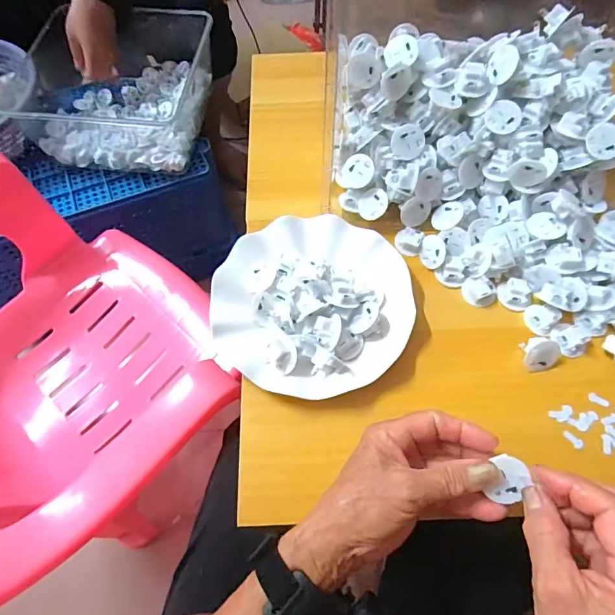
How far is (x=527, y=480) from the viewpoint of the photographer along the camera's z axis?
28.9 cm

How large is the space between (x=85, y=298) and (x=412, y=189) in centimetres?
55.1

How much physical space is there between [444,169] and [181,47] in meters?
0.746

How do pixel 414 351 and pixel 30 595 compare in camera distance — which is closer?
pixel 414 351

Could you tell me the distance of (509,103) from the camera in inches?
16.15

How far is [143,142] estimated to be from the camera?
0.772 m

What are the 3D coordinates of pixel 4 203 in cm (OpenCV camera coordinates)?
(-42.2, -14.5, 59.9)

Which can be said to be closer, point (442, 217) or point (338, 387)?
point (338, 387)

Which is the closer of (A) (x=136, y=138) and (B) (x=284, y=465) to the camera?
(B) (x=284, y=465)

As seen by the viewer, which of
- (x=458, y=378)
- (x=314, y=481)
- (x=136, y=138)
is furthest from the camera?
(x=136, y=138)

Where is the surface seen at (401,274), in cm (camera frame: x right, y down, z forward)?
(8.9, -3.1, 40.9)

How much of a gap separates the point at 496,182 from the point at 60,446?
2.105 ft

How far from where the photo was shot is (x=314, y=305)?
37.6cm

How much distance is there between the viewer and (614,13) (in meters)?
0.415

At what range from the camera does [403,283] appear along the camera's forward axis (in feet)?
1.332

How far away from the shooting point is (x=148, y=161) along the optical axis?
0.768 meters

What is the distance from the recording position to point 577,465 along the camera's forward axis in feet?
1.156

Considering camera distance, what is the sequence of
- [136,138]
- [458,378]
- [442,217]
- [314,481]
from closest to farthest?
[314,481], [458,378], [442,217], [136,138]

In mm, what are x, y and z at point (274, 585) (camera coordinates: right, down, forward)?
(-21, 181, 277)

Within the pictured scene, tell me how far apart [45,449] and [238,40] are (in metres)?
1.029

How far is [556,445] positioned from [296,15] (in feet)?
3.831

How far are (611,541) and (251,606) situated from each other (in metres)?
0.217

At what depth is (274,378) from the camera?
365 millimetres
